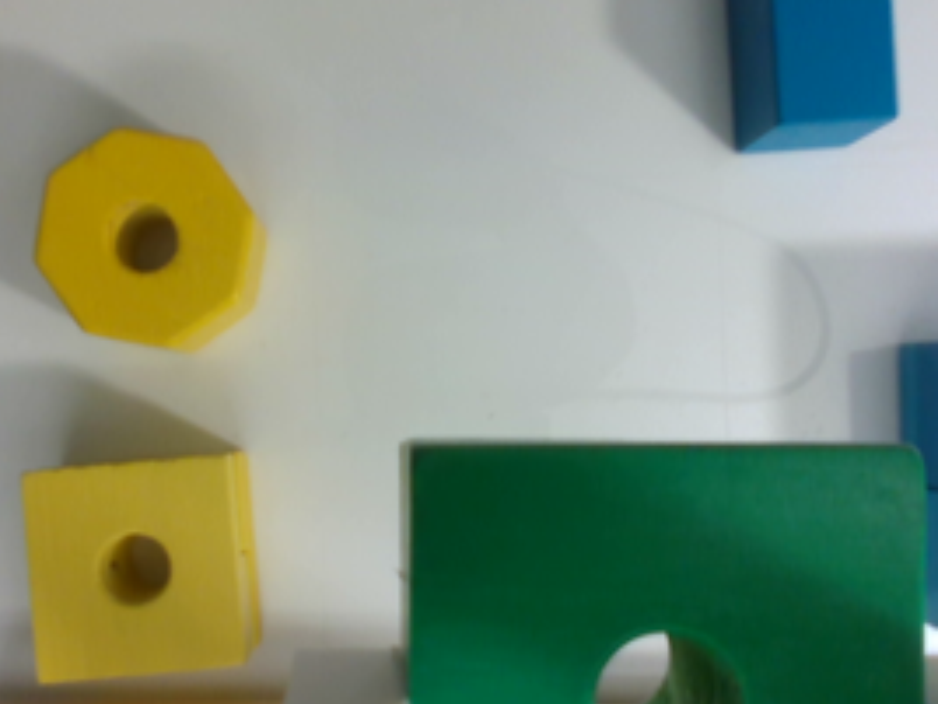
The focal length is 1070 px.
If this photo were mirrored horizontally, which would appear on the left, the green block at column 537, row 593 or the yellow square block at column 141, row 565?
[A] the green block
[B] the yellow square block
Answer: [A]
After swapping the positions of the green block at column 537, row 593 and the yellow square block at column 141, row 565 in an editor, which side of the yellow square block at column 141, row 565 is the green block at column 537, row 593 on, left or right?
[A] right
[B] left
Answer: [B]
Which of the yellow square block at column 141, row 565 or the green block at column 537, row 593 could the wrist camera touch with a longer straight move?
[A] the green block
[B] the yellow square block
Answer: [B]
